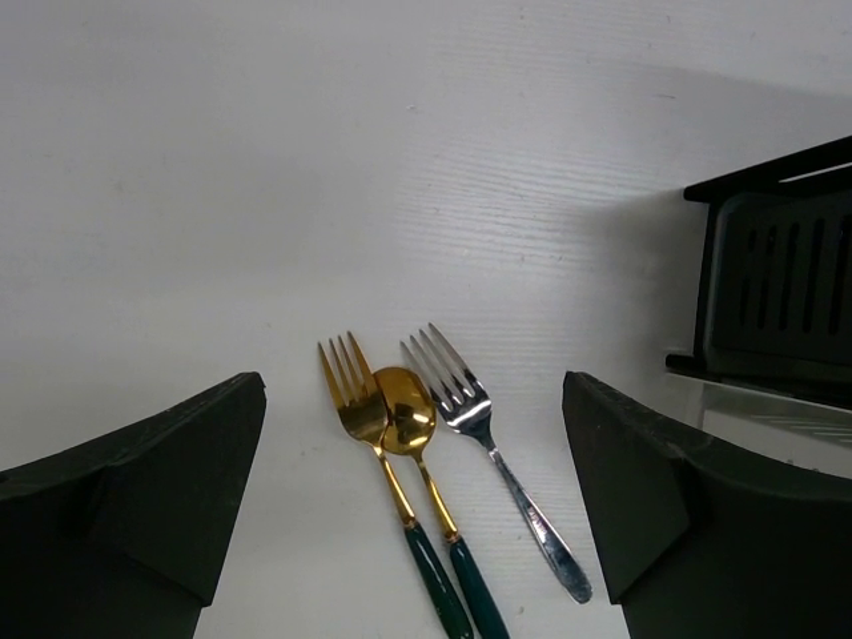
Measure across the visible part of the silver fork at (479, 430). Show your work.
True size ≈ 18.9 cm
Edges: (421, 330), (580, 603)
Size in pixels = √((580 - 421)² + (603 - 330)²) = 316 px
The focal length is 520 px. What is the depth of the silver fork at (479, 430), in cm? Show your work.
Distance from the camera = focal length · true size / size in pixels = 520 · 18.9 / 316 = 31.1 cm
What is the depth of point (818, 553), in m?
0.053
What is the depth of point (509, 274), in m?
0.291
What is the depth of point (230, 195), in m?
0.265
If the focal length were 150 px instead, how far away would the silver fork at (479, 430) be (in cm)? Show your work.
Distance from the camera = focal length · true size / size in pixels = 150 · 18.9 / 316 = 9.0 cm
